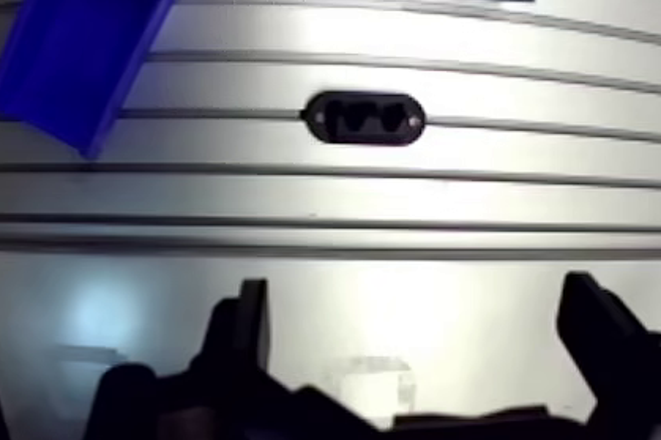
The side of the image the black fixture must move toward to reach the blue bin at column 78, row 40 is the left.
the on-screen vertical direction for getting the black fixture to the blue bin at column 78, row 40 is up
